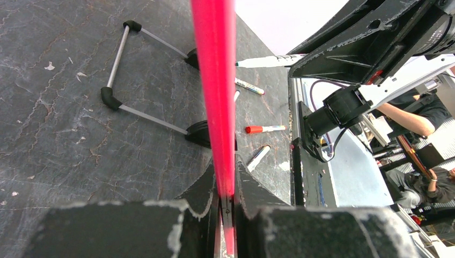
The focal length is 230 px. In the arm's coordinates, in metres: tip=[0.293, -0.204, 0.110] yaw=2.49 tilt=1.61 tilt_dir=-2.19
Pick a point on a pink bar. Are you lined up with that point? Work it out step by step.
Pink bar: pixel (213, 13)
Going straight down, the gripper lands at: (155, 211)
Offset right in the picture: about -0.068 m (measured parallel to the ground, though from here the point appears right of the landing spot)
Offset up in the picture: about -0.044 m (measured parallel to the ground, though from here the point appears above the landing spot)
Picture right, in the arm's axes = (cos(yaw), sin(yaw)) = (cos(2.49), sin(2.49)) = (-0.795, 0.606)
Picture up, in the arm's axes = (-sin(yaw), cos(yaw)) = (-0.606, -0.795)
Move = offset right * picture right + offset up * picture up = -0.068 * (-0.795, 0.606) + (-0.044) * (-0.606, -0.795) = (0.081, -0.006) m
Goal = tip + move = (0.293, -0.204) + (0.081, -0.006) = (0.374, -0.210) m
Distance to move = sqrt(0.081^2 + (-0.006)^2) = 0.081 m
Lined up (within 0.02 m)? 0.081 >= 0.02, so no
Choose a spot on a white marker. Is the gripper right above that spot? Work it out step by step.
White marker: pixel (256, 159)
Going straight down, the gripper lands at: (155, 211)
Offset right in the picture: about 0.140 m
Offset up in the picture: about 0.121 m
Picture right, in the arm's axes = (cos(yaw), sin(yaw)) = (cos(2.49), sin(2.49)) = (-0.795, 0.606)
Picture up, in the arm's axes = (-sin(yaw), cos(yaw)) = (-0.606, -0.795)
Move = offset right * picture right + offset up * picture up = 0.140 * (-0.795, 0.606) + 0.121 * (-0.606, -0.795) = (-0.185, -0.011) m
Goal = tip + move = (0.293, -0.204) + (-0.185, -0.011) = (0.108, -0.215) m
Distance to move = sqrt((-0.185)^2 + (-0.011)^2) = 0.185 m
Lined up (within 0.02 m)? 0.185 >= 0.02, so no
